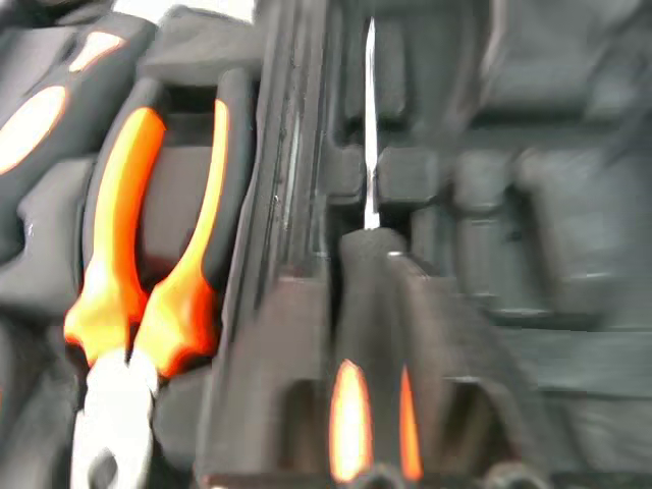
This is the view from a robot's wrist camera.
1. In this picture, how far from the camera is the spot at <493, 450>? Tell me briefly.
The spot at <493, 450> sits 62 millimeters from the camera.
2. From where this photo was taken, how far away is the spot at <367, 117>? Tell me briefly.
The depth at the spot at <367, 117> is 137 millimeters.
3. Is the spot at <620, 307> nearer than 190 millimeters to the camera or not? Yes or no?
Yes
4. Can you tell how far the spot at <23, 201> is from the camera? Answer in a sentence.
The spot at <23, 201> appears at a camera distance of 133 millimeters.
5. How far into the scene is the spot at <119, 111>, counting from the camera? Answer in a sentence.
The spot at <119, 111> has a depth from the camera of 150 millimeters.
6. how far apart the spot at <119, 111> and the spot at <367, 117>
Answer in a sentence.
The distance from the spot at <119, 111> to the spot at <367, 117> is 93 millimeters.
